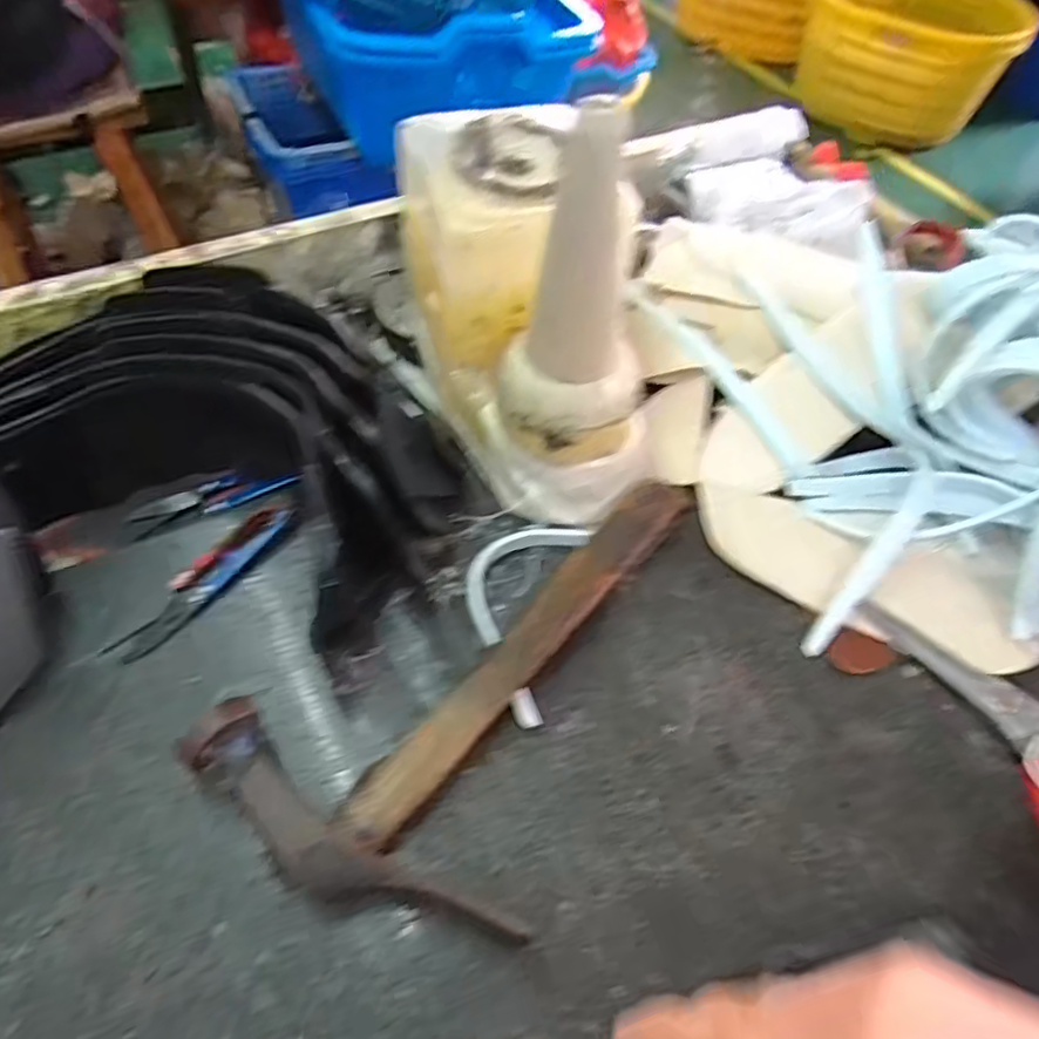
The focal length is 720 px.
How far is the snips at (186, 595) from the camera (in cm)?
34.7
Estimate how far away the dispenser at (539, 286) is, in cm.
34.9
